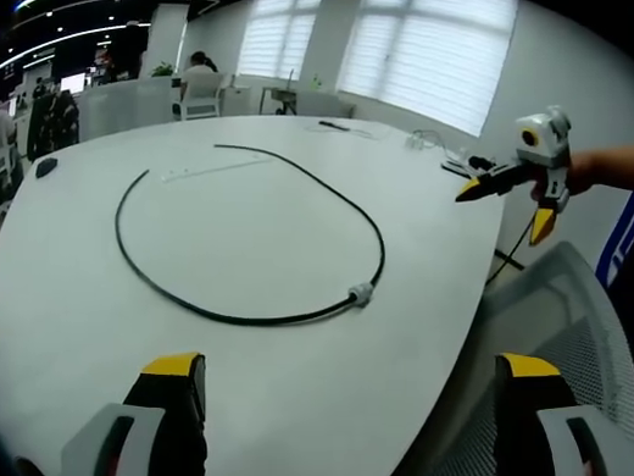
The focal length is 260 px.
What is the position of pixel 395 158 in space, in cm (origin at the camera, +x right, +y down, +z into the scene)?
(31.9, -33.4, 99.7)

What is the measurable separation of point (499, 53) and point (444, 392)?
271.9 cm

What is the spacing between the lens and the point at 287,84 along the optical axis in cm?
333.2

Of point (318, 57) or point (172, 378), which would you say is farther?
point (318, 57)

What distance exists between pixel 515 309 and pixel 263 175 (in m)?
0.553

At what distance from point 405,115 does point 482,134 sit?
83.1 centimetres

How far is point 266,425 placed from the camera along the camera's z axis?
0.542 feet

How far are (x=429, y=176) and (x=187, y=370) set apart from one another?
0.975 meters

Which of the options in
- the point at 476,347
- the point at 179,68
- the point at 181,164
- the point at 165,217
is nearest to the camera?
the point at 476,347

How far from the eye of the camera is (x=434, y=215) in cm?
57.7

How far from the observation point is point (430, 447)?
0.538ft

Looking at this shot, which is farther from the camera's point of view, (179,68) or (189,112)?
(179,68)

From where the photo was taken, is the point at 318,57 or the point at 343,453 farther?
the point at 318,57

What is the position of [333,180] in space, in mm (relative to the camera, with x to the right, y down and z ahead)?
(39, -142, 621)

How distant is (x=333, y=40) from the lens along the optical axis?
260.0 centimetres

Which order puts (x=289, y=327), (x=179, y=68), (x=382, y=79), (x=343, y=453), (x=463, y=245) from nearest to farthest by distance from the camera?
(x=343, y=453) → (x=289, y=327) → (x=463, y=245) → (x=382, y=79) → (x=179, y=68)

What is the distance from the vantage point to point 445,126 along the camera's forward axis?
2111mm

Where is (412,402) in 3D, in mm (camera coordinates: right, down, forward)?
(87, 158, 198)

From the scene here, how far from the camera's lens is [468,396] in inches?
8.20

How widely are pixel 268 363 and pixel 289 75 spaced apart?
396.0 centimetres

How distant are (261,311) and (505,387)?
0.239 m

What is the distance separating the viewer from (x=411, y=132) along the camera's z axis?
7.788ft

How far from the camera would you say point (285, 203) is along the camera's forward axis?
0.476 m
